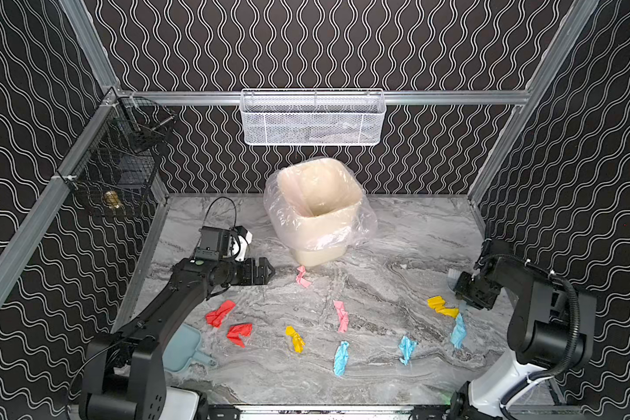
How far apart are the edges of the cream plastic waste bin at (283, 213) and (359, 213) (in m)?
0.20
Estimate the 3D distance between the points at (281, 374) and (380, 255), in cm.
47.7
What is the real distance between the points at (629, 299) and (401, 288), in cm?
48.8
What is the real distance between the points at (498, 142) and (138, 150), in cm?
112.6
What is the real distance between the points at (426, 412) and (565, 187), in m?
0.66
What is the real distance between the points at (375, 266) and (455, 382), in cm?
37.7
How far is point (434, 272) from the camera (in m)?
1.02
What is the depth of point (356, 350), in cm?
87.5
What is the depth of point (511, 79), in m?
0.93
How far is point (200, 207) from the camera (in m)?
1.20
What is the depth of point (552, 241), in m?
0.86
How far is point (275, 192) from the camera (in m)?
0.88
